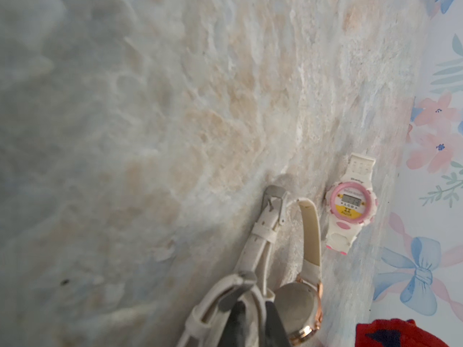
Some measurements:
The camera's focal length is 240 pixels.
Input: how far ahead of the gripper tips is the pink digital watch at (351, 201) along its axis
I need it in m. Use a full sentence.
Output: Moving straight along its axis, the tool tip reaches the level of the pink digital watch at (351, 201) after 0.075 m.
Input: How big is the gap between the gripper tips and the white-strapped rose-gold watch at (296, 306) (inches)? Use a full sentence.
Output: The white-strapped rose-gold watch at (296, 306) lies roughly 1.4 in from the fingertips.
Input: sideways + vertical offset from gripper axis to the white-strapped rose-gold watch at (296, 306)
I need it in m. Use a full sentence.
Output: To center the white-strapped rose-gold watch at (296, 306) on the tool axis, the gripper moves 0.020 m to the right and 0.022 m down.
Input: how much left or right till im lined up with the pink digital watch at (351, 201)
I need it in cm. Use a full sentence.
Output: The lateral move that lines the hand up with the pink digital watch at (351, 201) is 6.4 cm to the right.
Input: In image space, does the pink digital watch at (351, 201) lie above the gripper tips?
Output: Yes.
